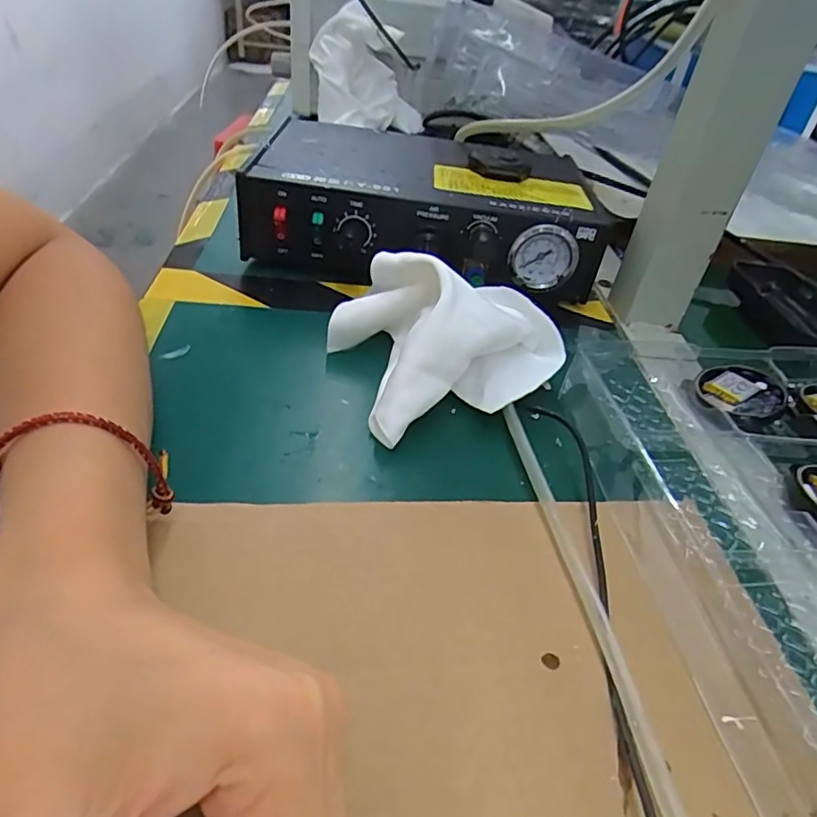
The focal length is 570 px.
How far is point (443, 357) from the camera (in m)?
0.271
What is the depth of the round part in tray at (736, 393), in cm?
31.8
